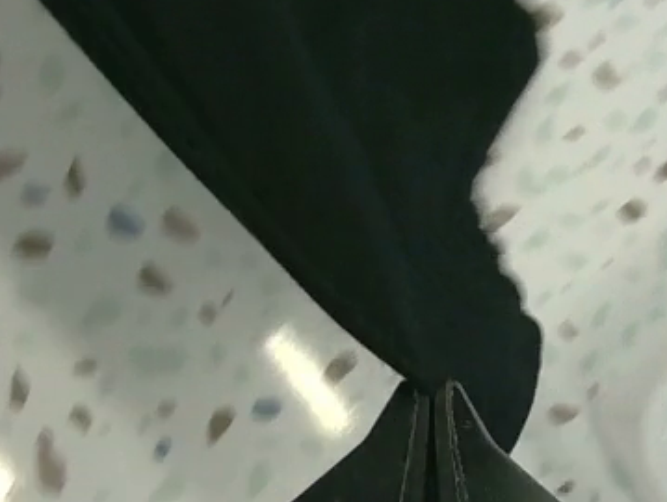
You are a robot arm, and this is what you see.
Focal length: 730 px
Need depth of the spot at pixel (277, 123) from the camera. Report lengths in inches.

15.2

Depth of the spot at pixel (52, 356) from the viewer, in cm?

37.2

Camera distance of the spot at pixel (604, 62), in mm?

477

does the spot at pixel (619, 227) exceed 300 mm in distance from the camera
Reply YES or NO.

YES

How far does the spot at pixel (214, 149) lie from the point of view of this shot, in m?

0.386

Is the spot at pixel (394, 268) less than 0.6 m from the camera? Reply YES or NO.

YES

